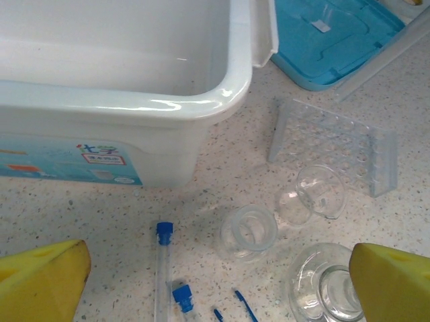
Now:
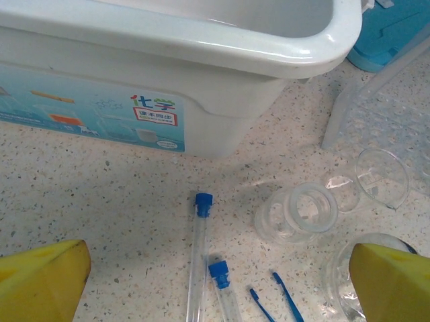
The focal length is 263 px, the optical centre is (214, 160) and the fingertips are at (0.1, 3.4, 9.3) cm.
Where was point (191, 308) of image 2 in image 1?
out of view
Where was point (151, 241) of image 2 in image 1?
[117, 274]
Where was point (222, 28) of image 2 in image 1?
[127, 94]
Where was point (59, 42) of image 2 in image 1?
out of view
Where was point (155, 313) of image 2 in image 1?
out of view
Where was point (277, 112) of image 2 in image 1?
[231, 136]
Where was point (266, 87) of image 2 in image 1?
[187, 131]
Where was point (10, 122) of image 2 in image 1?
out of view
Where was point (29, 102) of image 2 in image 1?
out of view
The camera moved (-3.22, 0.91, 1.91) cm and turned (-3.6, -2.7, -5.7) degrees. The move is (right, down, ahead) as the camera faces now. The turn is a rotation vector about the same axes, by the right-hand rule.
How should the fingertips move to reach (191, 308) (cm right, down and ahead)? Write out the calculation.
In image 1: out of view, so can't triangulate
Estimated depth ≈ 21.3 cm
Right of the camera ≈ -2.0 cm
Down from the camera ≈ 12.1 cm
From the fingertips = (right, down, depth) - fingertips = (-2.0, 12.1, 21.3) - (0.1, 3.4, 9.3) = (-2.1, 8.7, 12.0) cm
Would closing now pinch that exact spot? no
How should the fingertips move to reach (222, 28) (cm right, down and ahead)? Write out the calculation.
In image 1: (127, 94)
Lens distortion: small
With the camera's turn undone = (127, 94) rotated by (3.6, 2.7, 5.7) degrees = (147, 69)
Shift in x = 147 - 222 = -75 px
Pixels from centre = 147 - 214 = -67 px
Depth = (focal length · move right - pixels from centre · move ahead) / shift = (263 · (-3.22) - (-67) · 1.91) / (-75) = (-846.86 - (-127.97)) / (-75) = -718.89 / (-75) = 9.6 cm
Right of the camera = (x - centre x) · depth / focal length = (222 - 214) · 9.6 / 263 = 0.3 cm
Down from the camera = (y - centre y) · depth / focal length = (28 - 160) · 9.6 / 263 = -4.8 cm
From the fingertips = (right, down, depth) - fingertips = (0.3, -4.8, 9.6) - (0.1, 3.4, 9.3) = (0.2, -8.2, 0.3) cm
Would closing now pinch that exact spot? no
